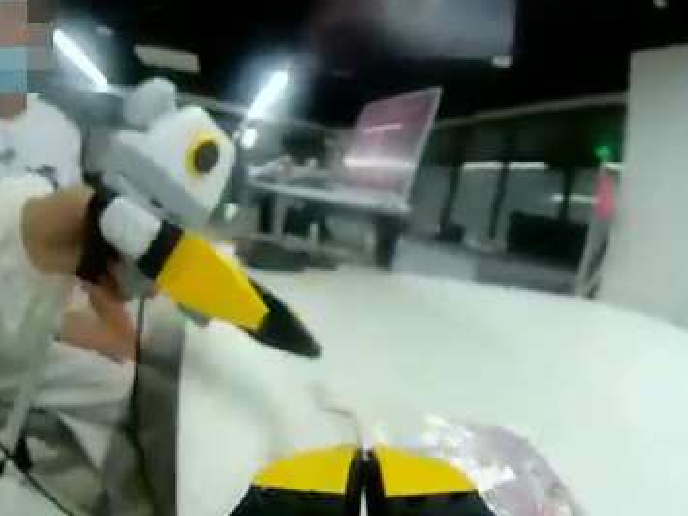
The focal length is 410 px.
Measured from the camera, the spot at (x=575, y=170) is 3.2 m away.
Looking through the camera, the spot at (x=556, y=456) is about 0.2 m away.
The camera is separated from the spot at (x=529, y=176) by 3.7 m.
